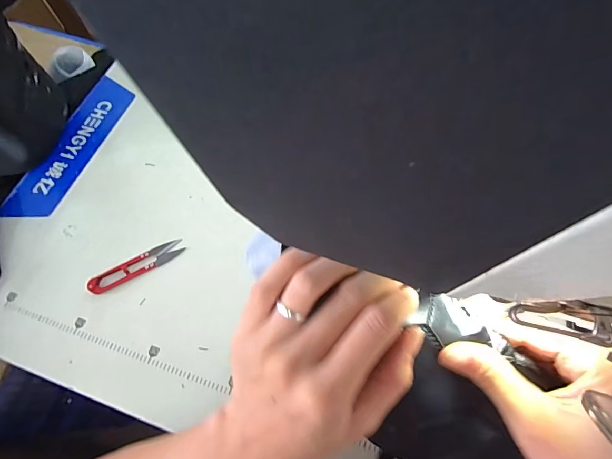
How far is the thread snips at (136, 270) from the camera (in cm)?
46.6
